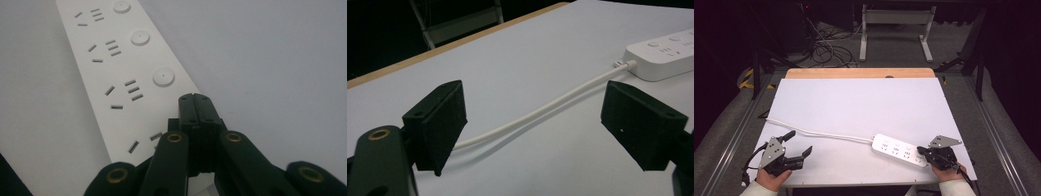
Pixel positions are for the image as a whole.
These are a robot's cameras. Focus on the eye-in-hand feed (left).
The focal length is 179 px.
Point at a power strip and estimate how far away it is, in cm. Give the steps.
Pixel: (111, 69)
Endpoints: (85, 86), (174, 55)
Size in pixels = sqrt((174 - 85)**2 + (86 - 55)**2) = 94 px
Actual size ~ 6.7 cm
Depth = focal length * actual size / size in pixels = 179 * 6.7 / 94 = 12.8 cm
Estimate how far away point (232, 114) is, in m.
0.146
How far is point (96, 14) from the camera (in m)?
0.153
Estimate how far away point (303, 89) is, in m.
0.159
